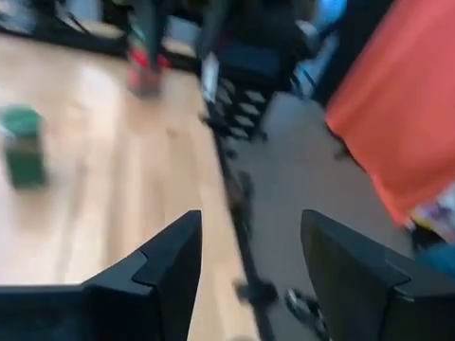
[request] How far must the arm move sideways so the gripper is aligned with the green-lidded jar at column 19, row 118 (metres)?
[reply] Left by 0.243 m.
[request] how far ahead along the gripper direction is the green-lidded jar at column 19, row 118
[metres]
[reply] About 0.254 m.
